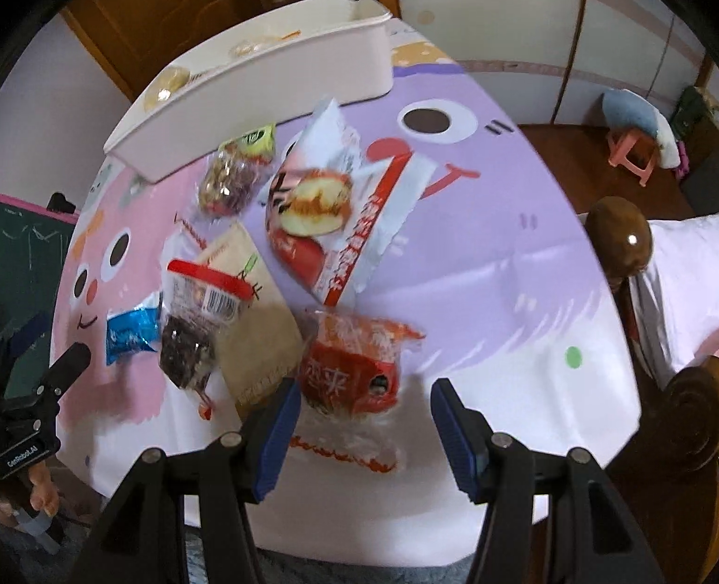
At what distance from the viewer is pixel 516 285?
0.146 metres

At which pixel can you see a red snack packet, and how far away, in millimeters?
[352,369], 117 millimeters

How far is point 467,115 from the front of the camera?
200 millimetres

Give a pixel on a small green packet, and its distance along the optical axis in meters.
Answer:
(256, 140), 0.210 meters

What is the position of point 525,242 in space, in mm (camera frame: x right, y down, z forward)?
(101, -32, 153)

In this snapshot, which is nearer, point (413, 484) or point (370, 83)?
point (413, 484)

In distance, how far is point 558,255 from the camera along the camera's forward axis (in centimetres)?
14.6

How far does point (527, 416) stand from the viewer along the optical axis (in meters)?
0.120

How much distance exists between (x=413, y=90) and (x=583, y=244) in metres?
0.205

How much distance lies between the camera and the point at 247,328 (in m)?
0.153

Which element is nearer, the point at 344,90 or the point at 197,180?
the point at 344,90

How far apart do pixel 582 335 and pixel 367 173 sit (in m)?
0.148

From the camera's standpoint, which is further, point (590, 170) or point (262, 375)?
point (590, 170)

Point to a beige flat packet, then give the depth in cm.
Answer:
(256, 333), 15.1 cm

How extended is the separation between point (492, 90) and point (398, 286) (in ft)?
3.862

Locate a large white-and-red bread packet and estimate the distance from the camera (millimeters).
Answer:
[327,212], 129 millimeters

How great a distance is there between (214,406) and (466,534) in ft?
0.548

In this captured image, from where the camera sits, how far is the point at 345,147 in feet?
0.472

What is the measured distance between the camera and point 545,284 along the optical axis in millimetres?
142

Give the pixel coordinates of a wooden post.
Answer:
[621,240]

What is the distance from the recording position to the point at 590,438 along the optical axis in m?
0.105

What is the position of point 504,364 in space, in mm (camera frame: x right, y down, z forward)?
(76, 37, 133)
